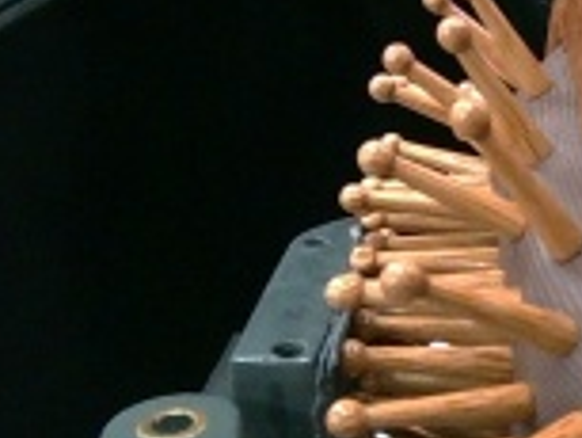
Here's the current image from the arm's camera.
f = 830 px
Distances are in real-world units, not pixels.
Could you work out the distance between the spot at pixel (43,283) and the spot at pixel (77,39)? ~1.2 feet
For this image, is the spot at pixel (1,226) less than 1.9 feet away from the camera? no
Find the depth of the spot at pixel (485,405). ~0.3 feet
